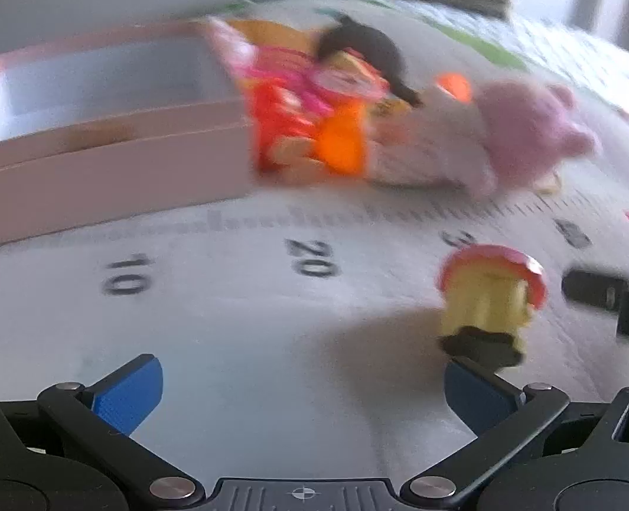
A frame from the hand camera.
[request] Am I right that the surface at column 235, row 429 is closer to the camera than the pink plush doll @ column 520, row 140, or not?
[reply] yes
